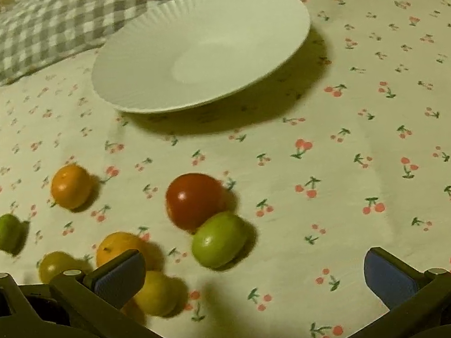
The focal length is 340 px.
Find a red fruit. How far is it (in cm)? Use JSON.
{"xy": [195, 201], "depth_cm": 19.7}
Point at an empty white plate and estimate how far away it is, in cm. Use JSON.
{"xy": [146, 83], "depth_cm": 29.9}
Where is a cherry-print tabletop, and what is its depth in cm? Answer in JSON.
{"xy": [414, 128], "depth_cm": 23.4}
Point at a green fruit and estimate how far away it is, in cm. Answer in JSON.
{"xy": [220, 238], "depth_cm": 18.5}
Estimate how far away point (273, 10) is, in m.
0.316
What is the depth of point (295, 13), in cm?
29.4
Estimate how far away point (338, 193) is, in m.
0.212
